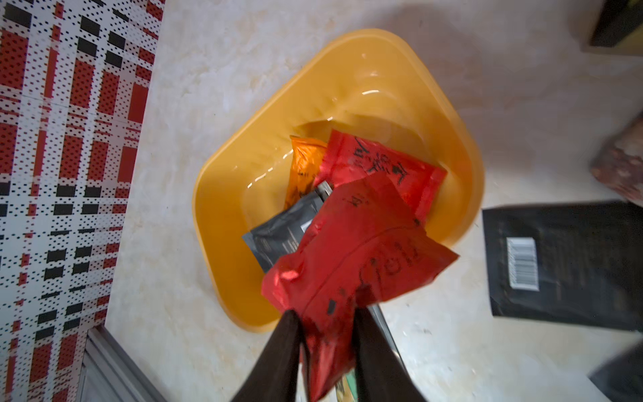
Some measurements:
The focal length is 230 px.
1. At what distance from the camera does the spot at pixel [120, 24] appear?
15.5 inches
2. Which has the larger depth value, the spot at pixel [155, 175] or the spot at pixel [260, 27]?
the spot at pixel [155, 175]
3. Estimate the camera's range to the spot at pixel [573, 305].
6.2 inches
4. is the spot at pixel [331, 369] closer than 5 inches to the camera
Write 1 for yes and 0 for no.
1
5. Looking at this photo, what's the depth of the spot at pixel [484, 22]?
7.3 inches
6. What's the distance from my viewpoint to the spot at pixel [324, 355]?
3.0 inches
7. how far apart the spot at pixel [155, 175] and the spot at pixel [573, 305]
20.6 inches
8. Estimate, in the real 3D scene, the distance from the spot at pixel [484, 22] to the spot at pixel [324, 355].
10.0 inches
